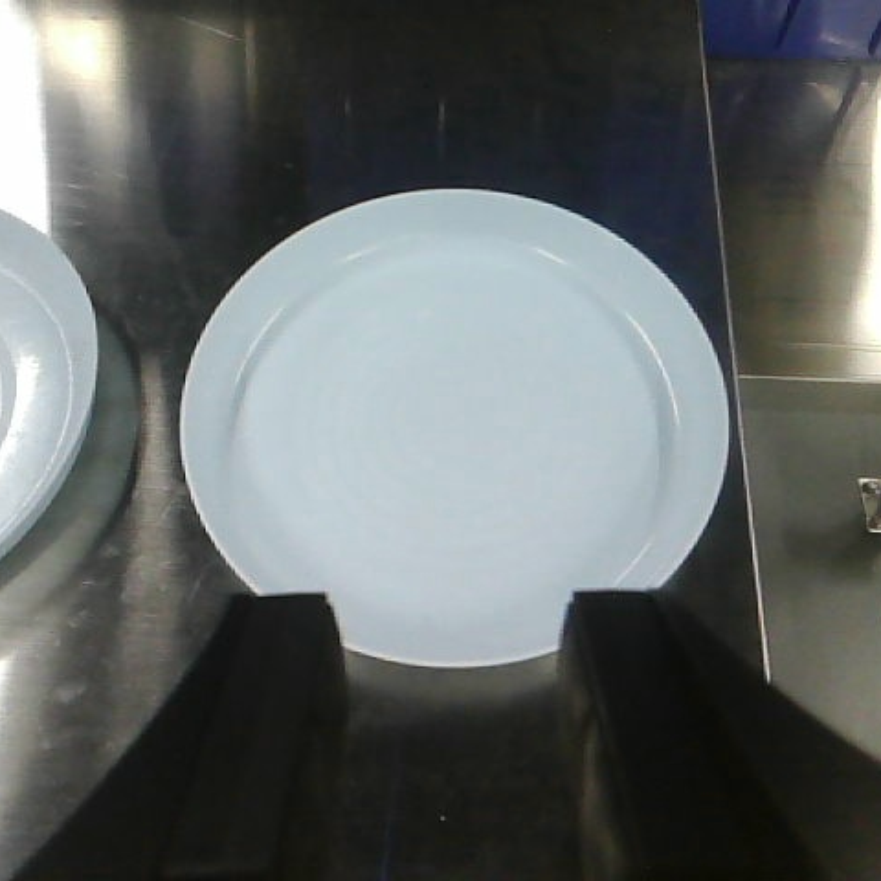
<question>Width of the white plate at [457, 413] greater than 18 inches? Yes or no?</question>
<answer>no</answer>
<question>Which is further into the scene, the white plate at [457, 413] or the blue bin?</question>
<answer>the blue bin</answer>
